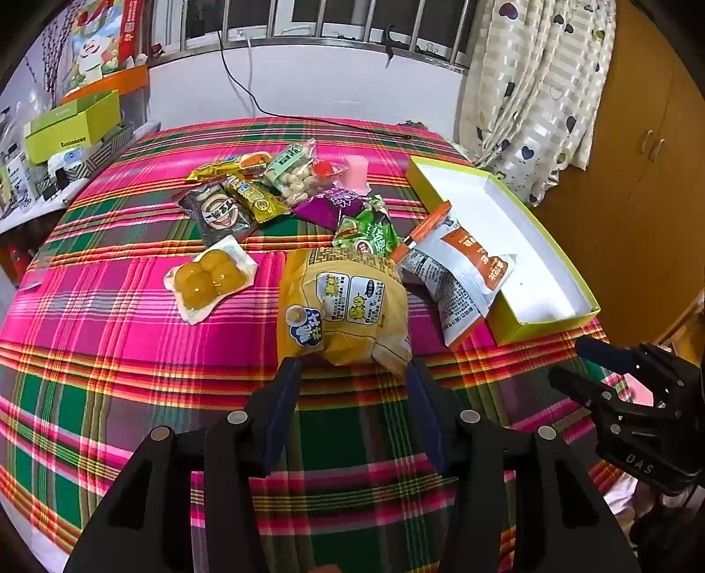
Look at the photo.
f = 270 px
Q: distance between point x=546, y=333 and point x=431, y=437?
1) 3.0 centimeters
2) 5.7 centimeters
3) 10.6 centimeters
4) 20.0 centimeters
4

I need the actual distance from point x=307, y=343 to point x=491, y=371, not the on-screen one.
1) 3.5 centimeters
2) 7.0 centimeters
3) 28.5 centimeters
4) 14.1 centimeters
4

whats closer to the camera point x=491, y=371 or point x=307, y=343
1) point x=491, y=371
2) point x=307, y=343
2

